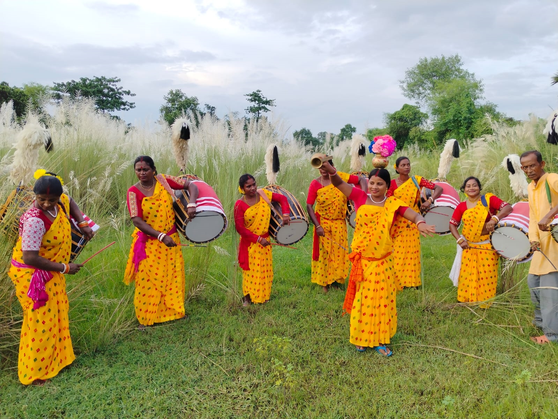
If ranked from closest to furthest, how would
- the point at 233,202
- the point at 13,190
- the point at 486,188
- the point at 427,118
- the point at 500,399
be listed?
1. the point at 500,399
2. the point at 13,190
3. the point at 233,202
4. the point at 486,188
5. the point at 427,118

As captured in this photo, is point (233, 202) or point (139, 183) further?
point (233, 202)

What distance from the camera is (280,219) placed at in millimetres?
4367

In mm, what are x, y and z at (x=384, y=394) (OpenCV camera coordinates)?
(805, 1414, 2785)

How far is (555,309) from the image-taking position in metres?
3.36

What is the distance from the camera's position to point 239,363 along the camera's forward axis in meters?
3.22

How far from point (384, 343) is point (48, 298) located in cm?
286

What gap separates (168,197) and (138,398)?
1.86 m

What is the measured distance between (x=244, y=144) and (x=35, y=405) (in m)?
5.51

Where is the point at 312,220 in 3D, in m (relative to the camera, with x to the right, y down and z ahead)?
(0.44, 0.15, 4.82)

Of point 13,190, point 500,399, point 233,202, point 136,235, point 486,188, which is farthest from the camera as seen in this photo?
point 486,188

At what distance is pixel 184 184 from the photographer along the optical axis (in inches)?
154

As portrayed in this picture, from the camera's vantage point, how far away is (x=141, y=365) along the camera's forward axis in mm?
3230

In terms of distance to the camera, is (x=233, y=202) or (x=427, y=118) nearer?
(x=233, y=202)

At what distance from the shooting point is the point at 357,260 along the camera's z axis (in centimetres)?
332

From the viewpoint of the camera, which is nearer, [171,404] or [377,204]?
[171,404]

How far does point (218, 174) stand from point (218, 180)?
4.5 inches

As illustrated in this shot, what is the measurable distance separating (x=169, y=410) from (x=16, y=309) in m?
1.76

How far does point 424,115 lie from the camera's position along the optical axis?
23125 mm

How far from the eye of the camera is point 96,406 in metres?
2.71

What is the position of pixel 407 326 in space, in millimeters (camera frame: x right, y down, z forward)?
(1370, 1250, 3881)

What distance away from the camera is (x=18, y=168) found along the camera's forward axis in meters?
3.03

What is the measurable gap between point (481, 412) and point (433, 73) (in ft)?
129
